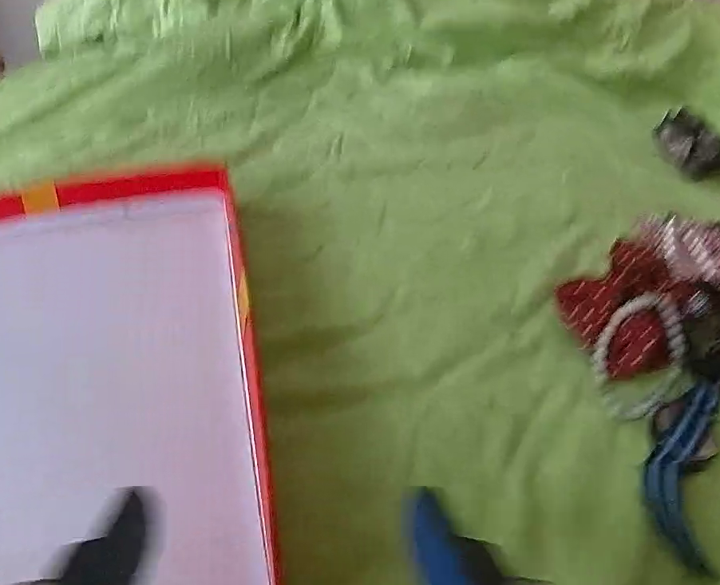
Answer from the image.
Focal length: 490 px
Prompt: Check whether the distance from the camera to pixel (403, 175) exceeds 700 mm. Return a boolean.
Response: false

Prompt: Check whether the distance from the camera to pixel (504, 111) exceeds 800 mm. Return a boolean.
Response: false

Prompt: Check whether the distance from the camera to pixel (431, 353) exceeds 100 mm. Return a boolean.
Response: true

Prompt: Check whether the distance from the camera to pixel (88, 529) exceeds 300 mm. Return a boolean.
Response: false

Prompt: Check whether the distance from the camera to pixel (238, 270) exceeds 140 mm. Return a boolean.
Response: true

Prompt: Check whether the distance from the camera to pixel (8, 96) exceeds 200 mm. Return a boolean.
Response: true

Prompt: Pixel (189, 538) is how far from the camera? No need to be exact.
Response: around 146 mm

